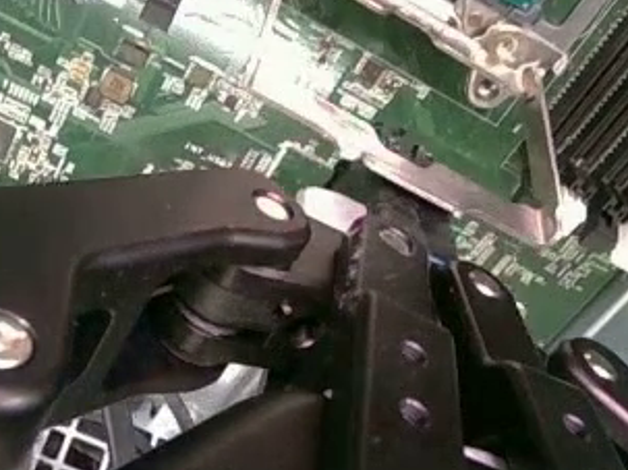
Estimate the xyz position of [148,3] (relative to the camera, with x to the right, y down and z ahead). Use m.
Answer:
(-0.034, -0.048, 0.169)

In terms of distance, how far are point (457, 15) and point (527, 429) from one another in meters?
0.114

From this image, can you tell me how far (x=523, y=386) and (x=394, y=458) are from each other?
0.098 feet

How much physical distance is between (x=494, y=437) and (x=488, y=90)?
11.7 cm

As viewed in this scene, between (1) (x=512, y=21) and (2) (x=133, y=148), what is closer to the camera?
(1) (x=512, y=21)

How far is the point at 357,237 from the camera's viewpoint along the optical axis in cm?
12.2

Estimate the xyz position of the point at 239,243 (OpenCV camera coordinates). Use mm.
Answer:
(-9, 1, 104)

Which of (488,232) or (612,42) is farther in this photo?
(488,232)

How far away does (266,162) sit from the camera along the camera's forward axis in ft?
0.689

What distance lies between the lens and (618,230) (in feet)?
0.659

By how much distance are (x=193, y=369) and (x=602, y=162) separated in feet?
0.437

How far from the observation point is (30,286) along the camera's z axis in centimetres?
7.8

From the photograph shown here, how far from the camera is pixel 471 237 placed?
219 mm

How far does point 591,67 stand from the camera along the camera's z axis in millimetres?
189

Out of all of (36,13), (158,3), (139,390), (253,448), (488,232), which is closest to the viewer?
(253,448)

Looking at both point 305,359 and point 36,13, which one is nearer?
point 305,359

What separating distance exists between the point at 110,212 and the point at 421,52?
0.115 meters

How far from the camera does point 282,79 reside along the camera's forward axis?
196 mm

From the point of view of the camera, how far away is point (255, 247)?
106 mm

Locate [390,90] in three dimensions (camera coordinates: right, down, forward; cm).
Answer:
(1.8, -3.5, 19.7)

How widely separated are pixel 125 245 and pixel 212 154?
120mm

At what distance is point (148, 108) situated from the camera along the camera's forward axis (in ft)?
0.666

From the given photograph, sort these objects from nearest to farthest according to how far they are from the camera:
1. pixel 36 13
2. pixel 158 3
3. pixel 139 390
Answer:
1. pixel 139 390
2. pixel 158 3
3. pixel 36 13
